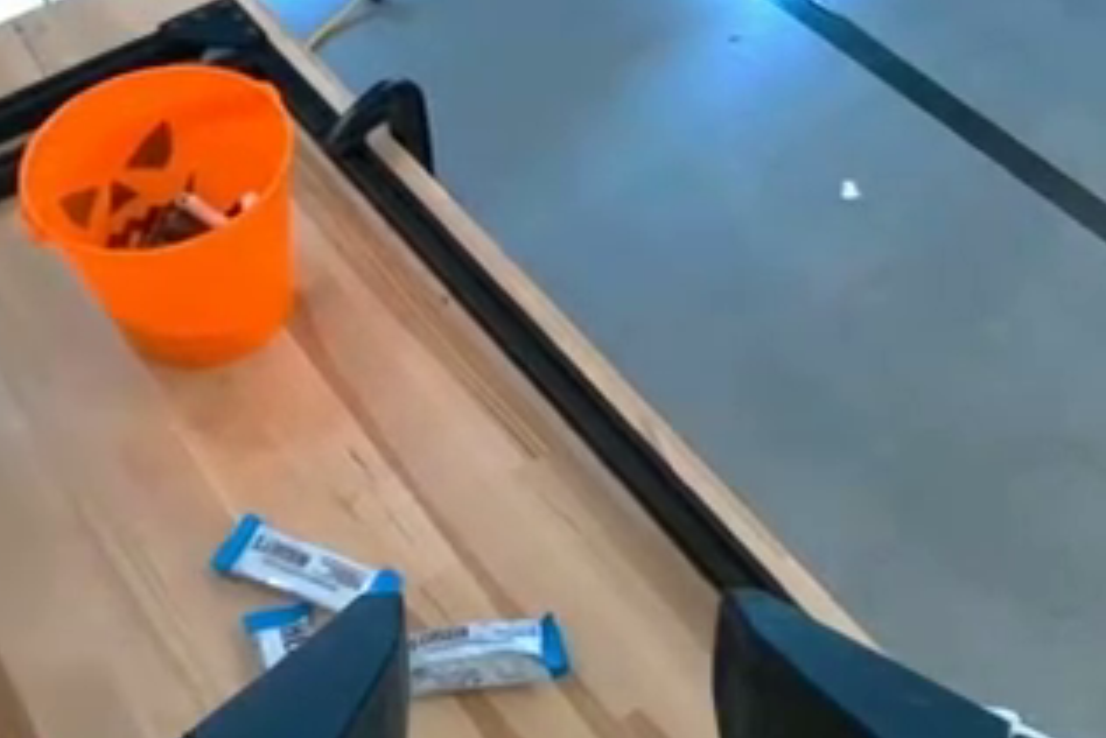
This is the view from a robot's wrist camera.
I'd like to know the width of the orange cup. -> roughly 14.0 cm
